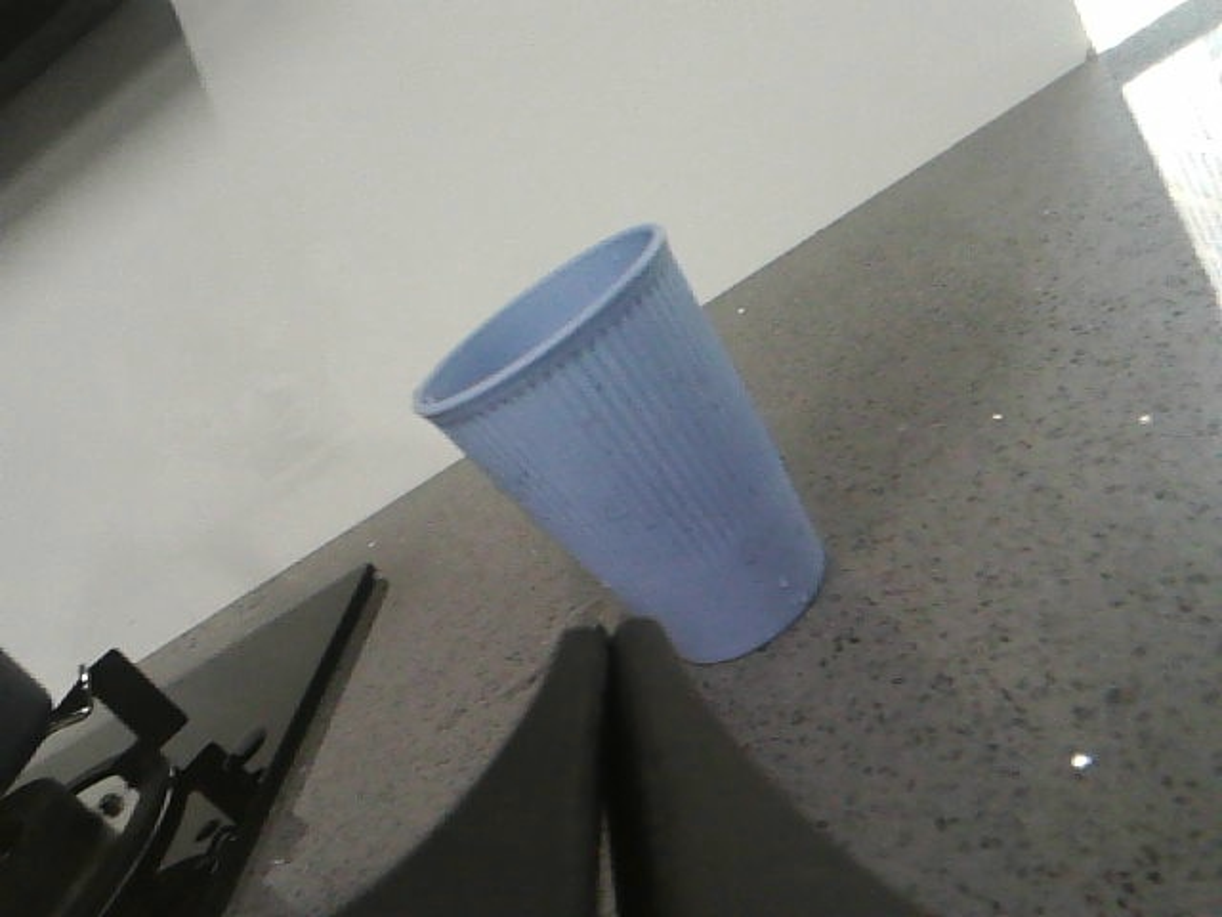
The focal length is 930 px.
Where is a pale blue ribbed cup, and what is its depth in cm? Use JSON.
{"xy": [596, 396], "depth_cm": 21.5}
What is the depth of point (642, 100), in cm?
52.2
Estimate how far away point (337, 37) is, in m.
0.511
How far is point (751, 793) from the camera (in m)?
0.072
